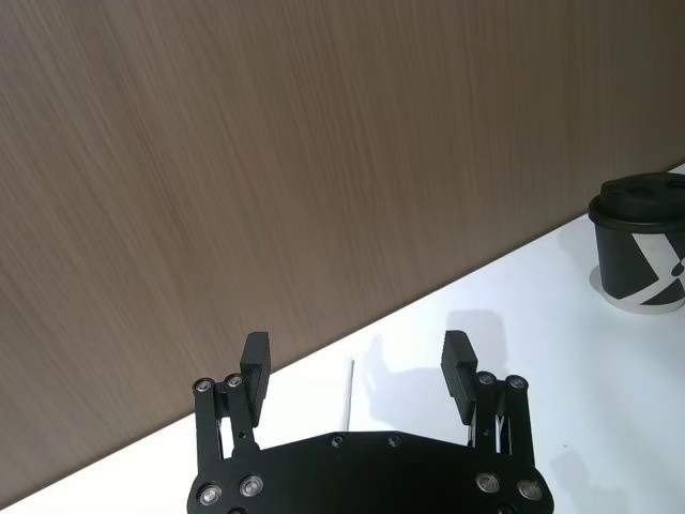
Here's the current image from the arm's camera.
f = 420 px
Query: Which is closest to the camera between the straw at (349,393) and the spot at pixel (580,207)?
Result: straw at (349,393)
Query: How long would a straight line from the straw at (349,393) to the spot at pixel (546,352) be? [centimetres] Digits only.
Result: 17.4
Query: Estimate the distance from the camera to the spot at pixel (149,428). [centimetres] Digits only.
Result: 39.2
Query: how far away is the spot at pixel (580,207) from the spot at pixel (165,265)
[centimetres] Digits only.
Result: 52.9
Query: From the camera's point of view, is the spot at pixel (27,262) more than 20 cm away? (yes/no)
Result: yes
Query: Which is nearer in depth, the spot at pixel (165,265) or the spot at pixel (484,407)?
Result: spot at pixel (484,407)
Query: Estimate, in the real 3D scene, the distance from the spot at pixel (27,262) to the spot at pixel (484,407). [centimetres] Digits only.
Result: 33.4
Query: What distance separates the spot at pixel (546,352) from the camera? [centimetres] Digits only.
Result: 35.9
